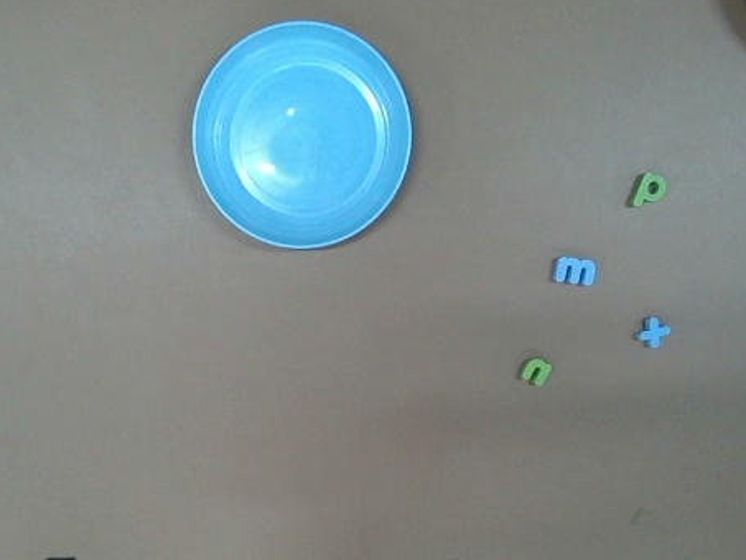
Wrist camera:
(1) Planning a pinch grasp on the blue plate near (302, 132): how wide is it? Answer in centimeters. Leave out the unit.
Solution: 19.9
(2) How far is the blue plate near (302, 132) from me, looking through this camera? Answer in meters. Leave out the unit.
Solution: 0.597
